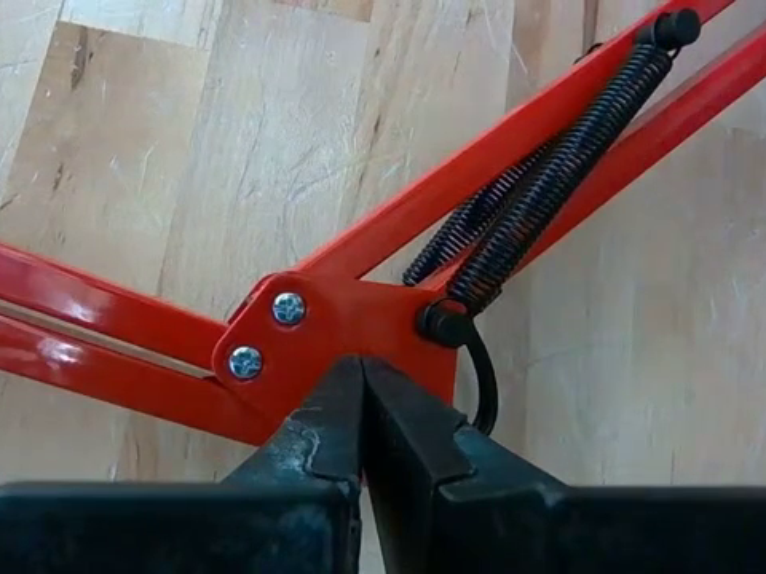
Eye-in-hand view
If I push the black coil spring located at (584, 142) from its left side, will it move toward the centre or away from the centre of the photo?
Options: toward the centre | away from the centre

away from the centre

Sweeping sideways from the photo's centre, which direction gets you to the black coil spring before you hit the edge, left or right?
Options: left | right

right

